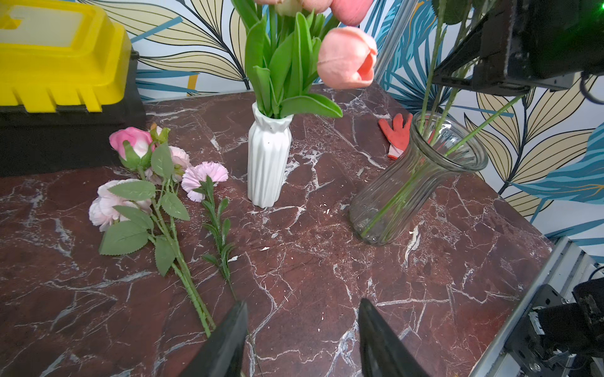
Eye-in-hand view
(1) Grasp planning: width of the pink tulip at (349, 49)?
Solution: approx. 4.0 centimetres
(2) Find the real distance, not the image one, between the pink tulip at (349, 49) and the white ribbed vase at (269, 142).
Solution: approx. 16.5 centimetres
